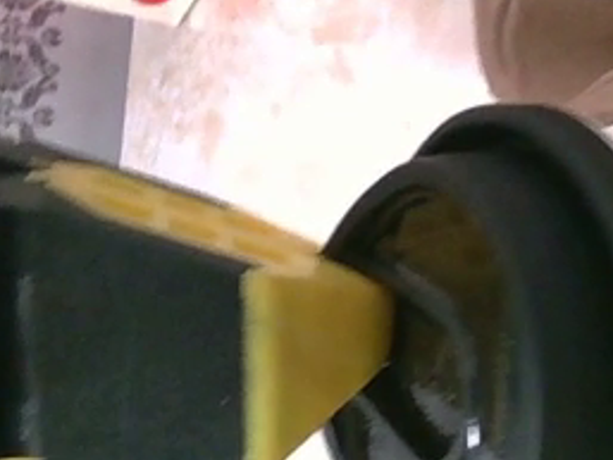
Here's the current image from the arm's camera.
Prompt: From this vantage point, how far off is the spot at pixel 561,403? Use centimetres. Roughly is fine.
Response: Roughly 12 centimetres from the viewpoint.

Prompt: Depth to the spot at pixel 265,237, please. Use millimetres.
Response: That's 175 millimetres.

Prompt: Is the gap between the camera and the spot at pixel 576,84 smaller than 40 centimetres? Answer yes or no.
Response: Yes

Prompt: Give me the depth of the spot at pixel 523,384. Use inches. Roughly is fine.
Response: Looks like 5 inches.

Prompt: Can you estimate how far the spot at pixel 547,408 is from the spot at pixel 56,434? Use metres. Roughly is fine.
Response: About 0.07 metres apart.

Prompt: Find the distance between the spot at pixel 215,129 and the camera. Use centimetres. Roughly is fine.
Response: 56 centimetres from the camera.

